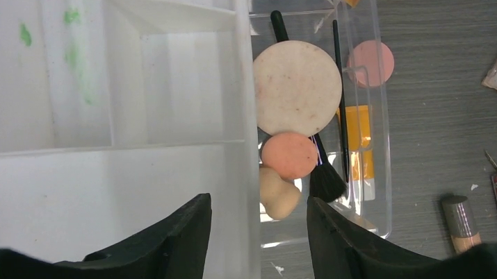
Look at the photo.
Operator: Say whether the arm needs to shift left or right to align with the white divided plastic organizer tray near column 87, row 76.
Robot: left
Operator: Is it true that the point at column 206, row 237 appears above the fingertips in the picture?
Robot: no
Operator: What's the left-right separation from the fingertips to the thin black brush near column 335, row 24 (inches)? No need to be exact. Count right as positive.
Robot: +3
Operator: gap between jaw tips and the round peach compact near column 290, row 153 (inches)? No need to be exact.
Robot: 5
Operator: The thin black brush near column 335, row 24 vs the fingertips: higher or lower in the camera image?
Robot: higher
